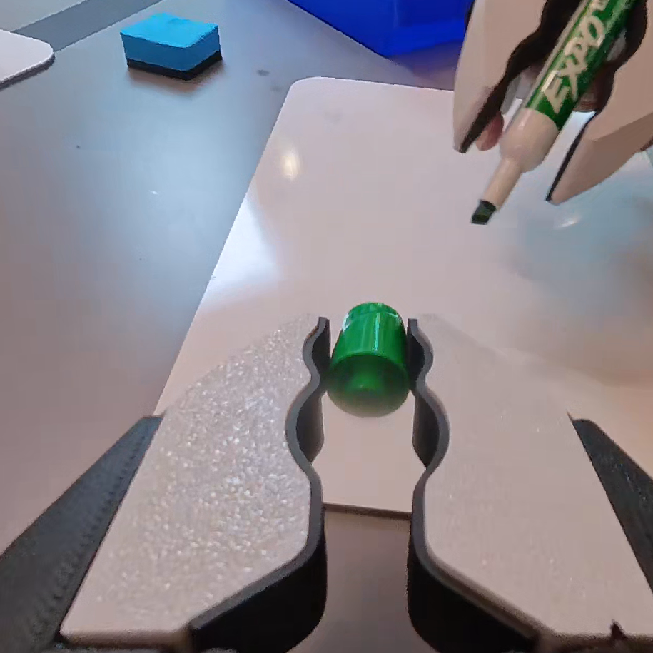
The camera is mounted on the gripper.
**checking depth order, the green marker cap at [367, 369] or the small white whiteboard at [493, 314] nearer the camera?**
the green marker cap

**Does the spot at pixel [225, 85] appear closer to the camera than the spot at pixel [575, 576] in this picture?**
nope

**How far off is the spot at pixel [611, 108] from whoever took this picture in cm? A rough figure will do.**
18 centimetres

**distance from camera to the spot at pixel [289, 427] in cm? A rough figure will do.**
9 centimetres

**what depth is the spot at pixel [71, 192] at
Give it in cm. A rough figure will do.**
30 centimetres

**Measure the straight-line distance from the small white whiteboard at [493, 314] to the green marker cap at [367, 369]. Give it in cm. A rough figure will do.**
14 centimetres

